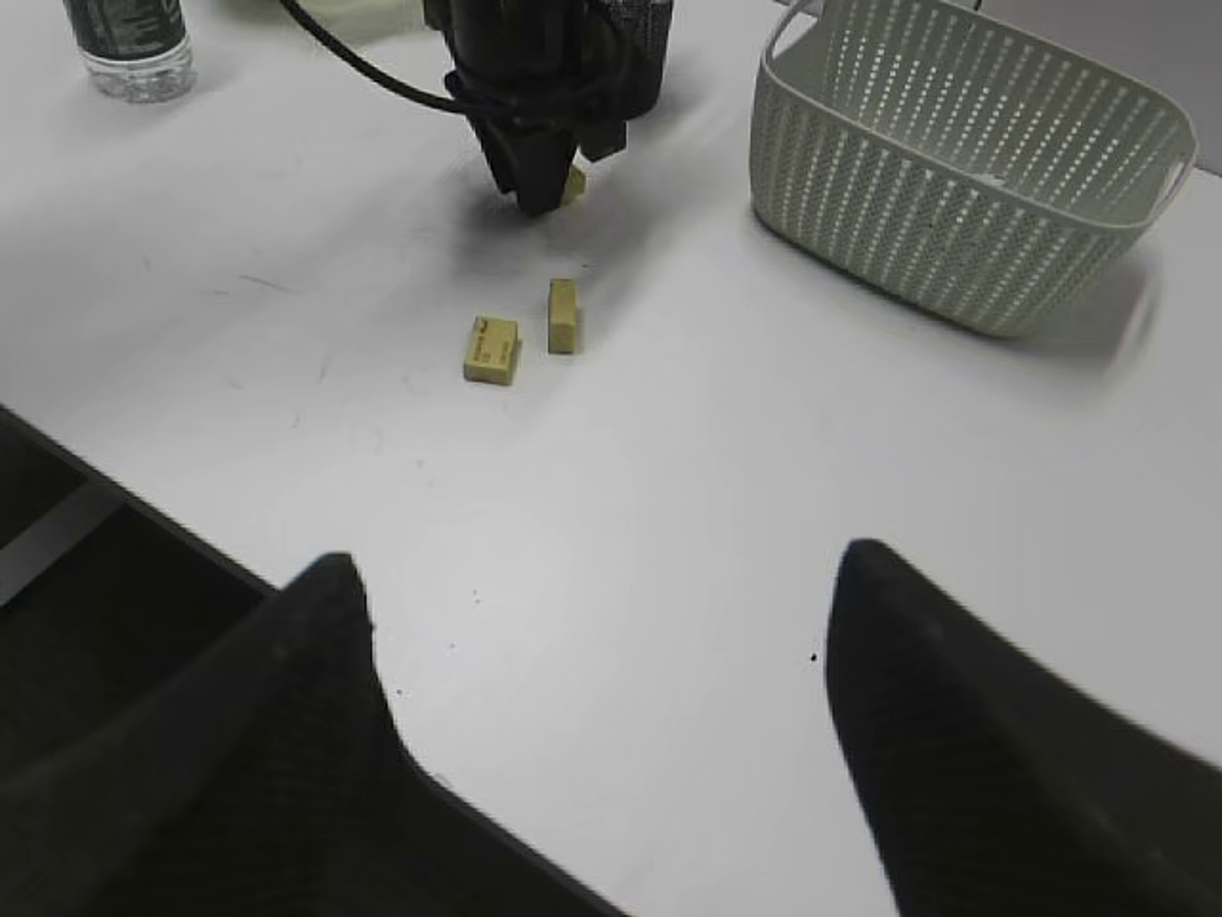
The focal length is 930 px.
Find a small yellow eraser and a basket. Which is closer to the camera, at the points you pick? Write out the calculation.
Small yellow eraser: at (493, 335), depth ≈ 43.5 cm
Basket: at (1041, 172), depth ≈ 53.9 cm
Compare the depths: 43.5 < 53.9
Closer: small yellow eraser
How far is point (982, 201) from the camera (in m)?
0.422
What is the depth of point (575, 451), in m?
0.411
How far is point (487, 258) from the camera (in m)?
0.483
